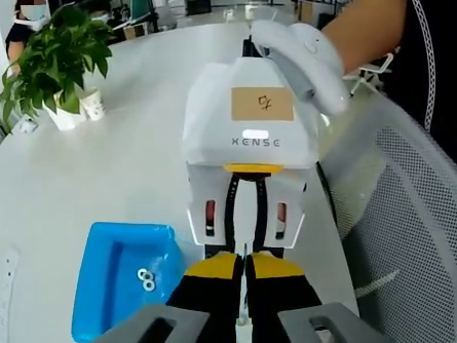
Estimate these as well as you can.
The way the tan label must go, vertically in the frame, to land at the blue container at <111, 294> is down.
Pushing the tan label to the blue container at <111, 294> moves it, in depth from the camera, farther
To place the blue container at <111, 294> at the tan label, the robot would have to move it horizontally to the right in the image.
